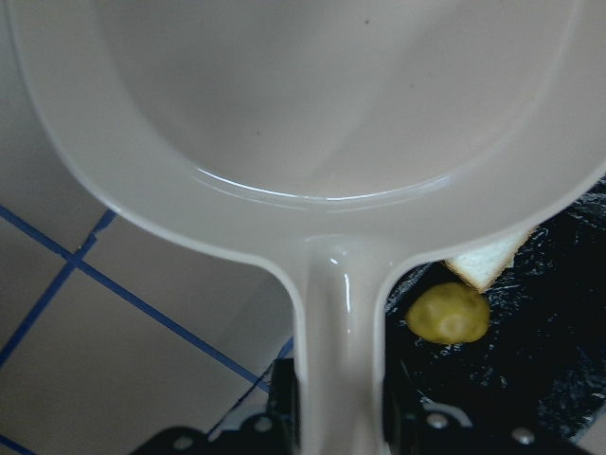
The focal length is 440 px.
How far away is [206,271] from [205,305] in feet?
0.13

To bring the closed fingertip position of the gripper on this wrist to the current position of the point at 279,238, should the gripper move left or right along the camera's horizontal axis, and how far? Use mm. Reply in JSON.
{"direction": "left", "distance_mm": 21}

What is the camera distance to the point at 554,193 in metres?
0.14

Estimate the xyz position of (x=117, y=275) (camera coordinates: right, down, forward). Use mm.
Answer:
(-202, 54, 465)

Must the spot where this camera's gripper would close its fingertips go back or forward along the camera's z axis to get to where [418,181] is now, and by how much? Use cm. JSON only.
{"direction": "forward", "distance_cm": 3.5}

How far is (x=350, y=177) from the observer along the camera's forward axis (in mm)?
198

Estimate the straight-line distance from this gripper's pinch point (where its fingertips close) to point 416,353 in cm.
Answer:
33.9

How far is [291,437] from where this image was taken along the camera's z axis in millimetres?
110

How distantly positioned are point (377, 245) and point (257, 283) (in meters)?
0.34

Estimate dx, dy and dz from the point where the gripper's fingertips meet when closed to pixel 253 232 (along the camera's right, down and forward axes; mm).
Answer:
(-31, -57, 4)

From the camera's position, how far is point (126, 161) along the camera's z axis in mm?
173

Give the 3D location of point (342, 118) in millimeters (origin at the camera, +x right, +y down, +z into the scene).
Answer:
(15, -47, 194)

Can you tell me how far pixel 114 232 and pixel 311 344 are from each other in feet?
1.23

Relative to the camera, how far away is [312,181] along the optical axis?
0.656 ft

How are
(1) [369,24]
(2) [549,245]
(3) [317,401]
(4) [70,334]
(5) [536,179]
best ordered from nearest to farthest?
(3) [317,401], (5) [536,179], (1) [369,24], (2) [549,245], (4) [70,334]

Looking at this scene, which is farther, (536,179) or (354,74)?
(354,74)

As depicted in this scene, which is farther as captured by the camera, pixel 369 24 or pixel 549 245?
pixel 549 245

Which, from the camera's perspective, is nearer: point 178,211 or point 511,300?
point 178,211

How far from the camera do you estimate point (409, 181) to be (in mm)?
195

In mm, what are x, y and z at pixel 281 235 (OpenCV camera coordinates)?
(-10, 4, 164)

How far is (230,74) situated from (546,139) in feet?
0.43

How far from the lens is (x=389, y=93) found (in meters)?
0.19

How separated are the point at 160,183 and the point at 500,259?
357mm

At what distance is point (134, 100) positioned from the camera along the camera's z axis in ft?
0.62

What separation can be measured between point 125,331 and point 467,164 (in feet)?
1.39

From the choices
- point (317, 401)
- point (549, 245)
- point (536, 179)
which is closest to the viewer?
point (317, 401)

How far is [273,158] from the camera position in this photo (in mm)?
199
